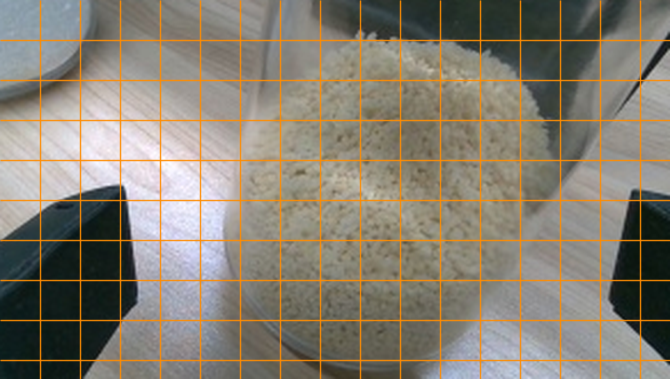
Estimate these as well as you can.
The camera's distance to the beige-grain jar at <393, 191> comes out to 9.7 centimetres.
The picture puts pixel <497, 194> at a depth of 9.8 centimetres.
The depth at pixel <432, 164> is 9.5 centimetres.
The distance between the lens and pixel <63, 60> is 17.7 centimetres.
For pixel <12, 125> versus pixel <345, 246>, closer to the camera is pixel <345, 246>.
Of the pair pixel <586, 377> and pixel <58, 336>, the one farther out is pixel <586, 377>.
